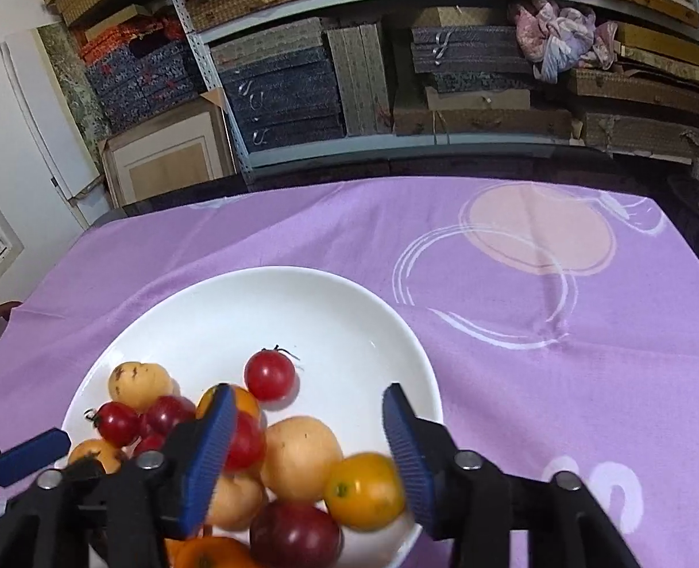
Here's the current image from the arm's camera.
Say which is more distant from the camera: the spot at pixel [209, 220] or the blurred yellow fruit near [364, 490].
spot at pixel [209, 220]
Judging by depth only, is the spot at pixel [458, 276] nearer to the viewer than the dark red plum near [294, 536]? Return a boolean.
false
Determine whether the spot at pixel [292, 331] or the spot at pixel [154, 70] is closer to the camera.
spot at pixel [292, 331]
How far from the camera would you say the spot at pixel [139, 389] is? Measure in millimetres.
185
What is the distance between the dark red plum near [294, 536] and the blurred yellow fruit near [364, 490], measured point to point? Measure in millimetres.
35
